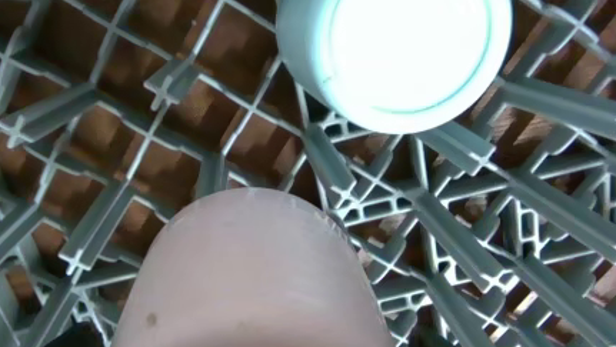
Q1. how far away is the spot at pixel 510,266 from the camera in this shot
[A] 4.2 cm
[B] 7.9 cm
[C] 15.1 cm
[D] 28.8 cm
A1. [D] 28.8 cm

Q2. From where the camera stands, is the spot at pixel 306,154 or the spot at pixel 508,220 closer?
[A] the spot at pixel 306,154
[B] the spot at pixel 508,220
A2. [A] the spot at pixel 306,154

Q3. How far back from the lens is the spot at pixel 582,40?
[A] 25.0 cm
[B] 14.0 cm
[C] 44.8 cm
[D] 80.0 cm
A3. [A] 25.0 cm

Q4. What distance is there between the spot at pixel 23,346 and the spot at pixel 510,266?
[A] 13.6 cm
[B] 29.2 cm
A4. [B] 29.2 cm

Q5. Report the depth value at the spot at pixel 325,292.
[A] 12.1 cm
[B] 5.4 cm
[C] 8.1 cm
[D] 3.6 cm
A5. [C] 8.1 cm

Q6. For this photo, is the spot at pixel 77,14 or the spot at pixel 23,346 closer to the camera?
[A] the spot at pixel 77,14
[B] the spot at pixel 23,346
A6. [A] the spot at pixel 77,14

Q7. What is the true 3D distance from the spot at pixel 508,220 to the spot at pixel 582,40?
[A] 10.1 cm
[B] 48.1 cm
[C] 104.8 cm
[D] 22.1 cm
A7. [A] 10.1 cm

